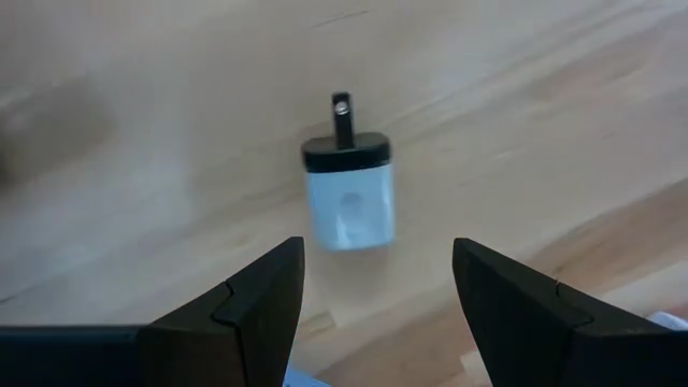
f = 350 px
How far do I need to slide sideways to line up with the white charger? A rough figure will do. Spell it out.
Left by one centimetre.

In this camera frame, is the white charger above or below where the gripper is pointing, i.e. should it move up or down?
Up.

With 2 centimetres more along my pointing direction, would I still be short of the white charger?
No.

